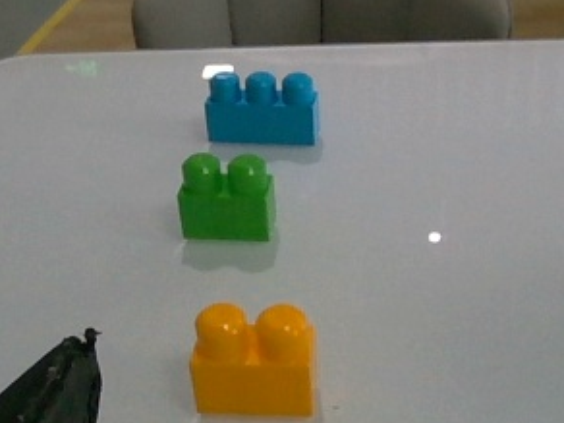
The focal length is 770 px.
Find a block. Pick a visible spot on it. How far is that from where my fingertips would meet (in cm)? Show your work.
Where the fingertips would meet: pixel (389, 325), depth ≈ 10.2 cm
Block: pixel (250, 367), depth ≈ 40.2 cm
Ahead = object depth − fingertip depth = 40.2 − 10.2 = 30.0 cm
Right of the fingertips ≈ -4.6 cm
Down from the fingertips ≈ 8.5 cm
Total distance = √(ahead² + right² + down²) = √(30.0² + (-4.6)² + 8.5²) = 31.5 cm
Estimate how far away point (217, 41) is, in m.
1.04
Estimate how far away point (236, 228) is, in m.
0.55
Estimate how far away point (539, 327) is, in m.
0.47
